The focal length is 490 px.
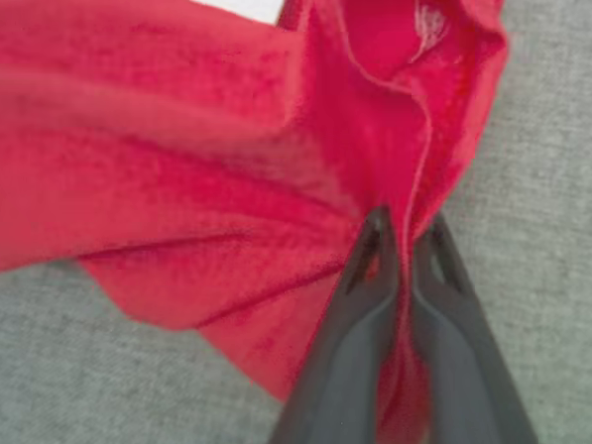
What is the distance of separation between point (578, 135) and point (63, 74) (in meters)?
0.112

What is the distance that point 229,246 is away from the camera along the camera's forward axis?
106 mm

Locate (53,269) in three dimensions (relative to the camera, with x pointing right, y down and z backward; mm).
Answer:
(-51, 10, -119)

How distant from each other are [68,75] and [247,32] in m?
0.040

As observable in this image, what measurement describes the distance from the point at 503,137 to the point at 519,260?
0.027 m

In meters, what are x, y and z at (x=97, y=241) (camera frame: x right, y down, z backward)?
(-0.039, 0.004, -0.108)

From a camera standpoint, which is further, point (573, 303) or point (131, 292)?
point (131, 292)

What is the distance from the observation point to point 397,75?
0.101 m

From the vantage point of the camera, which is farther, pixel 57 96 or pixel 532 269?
pixel 57 96

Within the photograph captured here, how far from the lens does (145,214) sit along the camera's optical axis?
10.7 centimetres

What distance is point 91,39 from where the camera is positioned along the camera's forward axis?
11.5cm

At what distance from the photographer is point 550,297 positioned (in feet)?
0.289

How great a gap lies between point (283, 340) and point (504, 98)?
2.70 inches

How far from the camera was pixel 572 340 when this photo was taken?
0.281 ft

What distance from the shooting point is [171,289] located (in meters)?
0.108

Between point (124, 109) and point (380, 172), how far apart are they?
0.053 metres

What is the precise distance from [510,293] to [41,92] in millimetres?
104

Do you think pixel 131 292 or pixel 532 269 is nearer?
pixel 532 269

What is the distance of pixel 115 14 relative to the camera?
0.365 feet

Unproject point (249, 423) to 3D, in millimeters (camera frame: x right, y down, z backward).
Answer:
(-9, 39, -101)

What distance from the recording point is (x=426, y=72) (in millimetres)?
99
